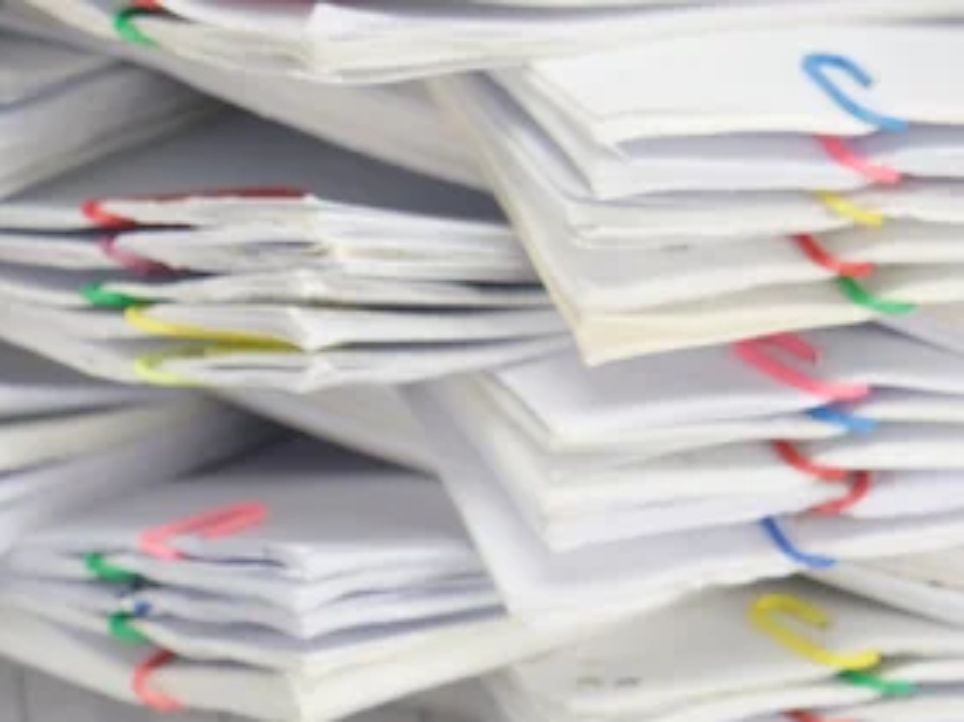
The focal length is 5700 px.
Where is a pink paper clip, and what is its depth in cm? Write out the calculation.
Position in the image: (202, 526)
Opposite edges: (136, 544), (264, 509)
Apparent size = √((264 − 136)² + (544 − 509)²) = 133 px
True size ≈ 2.0 cm
Distance from the camera = focal length × true size / apparent size = 5700 × 2.0 / 133 = 85.7 cm
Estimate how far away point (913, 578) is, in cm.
85.3
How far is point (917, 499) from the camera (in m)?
0.838
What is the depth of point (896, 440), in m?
0.833
